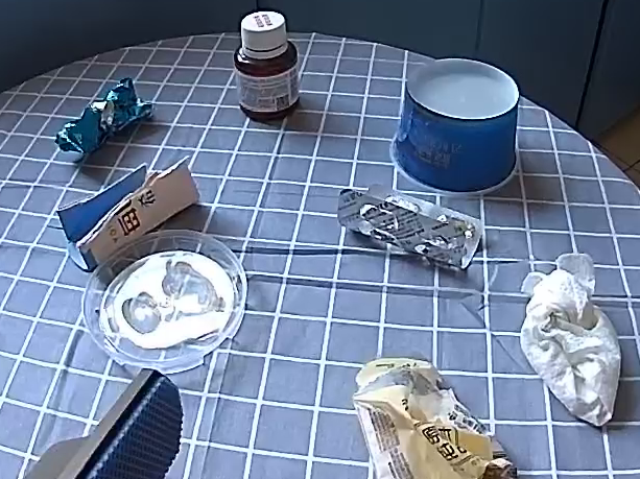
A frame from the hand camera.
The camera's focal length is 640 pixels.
- Suppose the arm on whichever side of the frame is closer handles the cream wrapper. Is that the left-side arm?
A: yes
B: no
- B
- If a printed copy of the photo were rotated by 180 degrees once, where would the cream wrapper be, left or right?
A: left
B: right
- A
- If this shot were displayed mirrored, like a selfie preview, is the brown pill bottle at column 266, row 70 on the right or left of the silver blister pack?
A: left
B: right
- B
- Would pulling the white tissue to the left bring it closer to the centre of the photo?
A: yes
B: no
- A
- Starting from the centre of the picture, which direction leads away from the blue tub at column 459, row 122, left or right?
A: right
B: left
- B
- Pick the item nearer the photo's left edge: the white tissue or the silver blister pack?
A: the silver blister pack
B: the white tissue
- A
